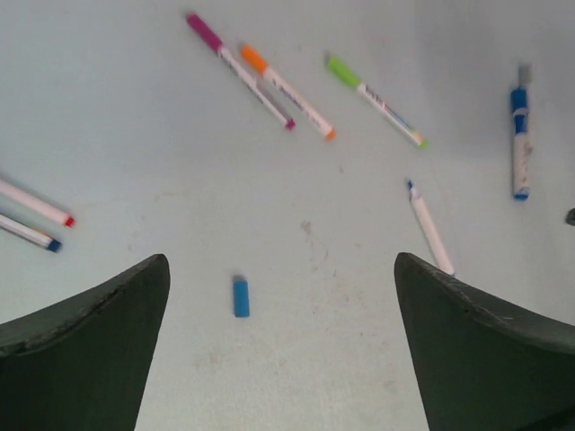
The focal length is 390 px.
Between the spot at pixel <210, 278> and the spot at pixel <116, 389>, which is nearer the lens?
The spot at pixel <116, 389>, it seems.
how much farther is the spot at pixel <349, 156> compared to the spot at pixel <5, 279>
The gap is 10.9 centimetres.
quick check: the spot at pixel <97, 220> or the spot at pixel <328, 53> closer to cam?
The spot at pixel <97, 220>.
Kindly provide the distance between the spot at pixel <116, 389> and the spot at pixel <328, 53>.
Estimated: 38.6 centimetres.
